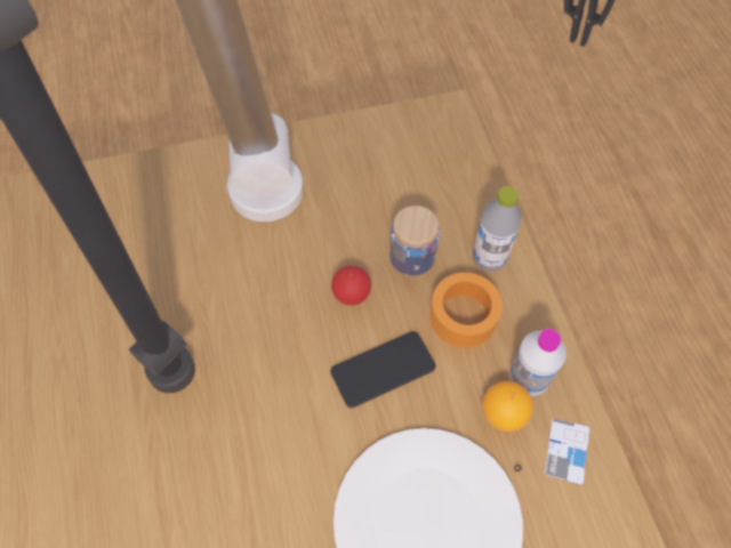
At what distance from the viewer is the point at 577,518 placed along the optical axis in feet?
3.332

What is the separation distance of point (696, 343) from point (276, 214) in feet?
4.527

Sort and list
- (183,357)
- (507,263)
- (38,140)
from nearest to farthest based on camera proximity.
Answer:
(38,140) → (183,357) → (507,263)

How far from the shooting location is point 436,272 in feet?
3.962

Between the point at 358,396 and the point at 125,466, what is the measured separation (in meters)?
0.349

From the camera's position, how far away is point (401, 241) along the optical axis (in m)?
1.127

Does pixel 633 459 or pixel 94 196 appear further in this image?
pixel 633 459

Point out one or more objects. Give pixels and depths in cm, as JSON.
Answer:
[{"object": "bottle", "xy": [538, 361], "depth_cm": 101.5}, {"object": "card", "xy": [567, 451], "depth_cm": 106.1}, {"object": "jar", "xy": [414, 240], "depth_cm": 111.7}]

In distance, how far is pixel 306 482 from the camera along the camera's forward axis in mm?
1037

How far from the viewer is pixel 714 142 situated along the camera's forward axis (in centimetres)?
240.5

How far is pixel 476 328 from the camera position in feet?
3.626

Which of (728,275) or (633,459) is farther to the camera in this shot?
(728,275)

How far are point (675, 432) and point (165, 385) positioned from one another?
1420 mm

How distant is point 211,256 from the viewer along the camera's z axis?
1.220m

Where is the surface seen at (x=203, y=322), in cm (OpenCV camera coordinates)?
(-25.6, 7.7, 115.9)

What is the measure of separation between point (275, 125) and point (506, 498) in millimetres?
669

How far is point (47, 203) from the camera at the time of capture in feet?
4.164

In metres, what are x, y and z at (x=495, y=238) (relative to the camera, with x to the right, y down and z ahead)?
(0.199, -0.055, 1.123)
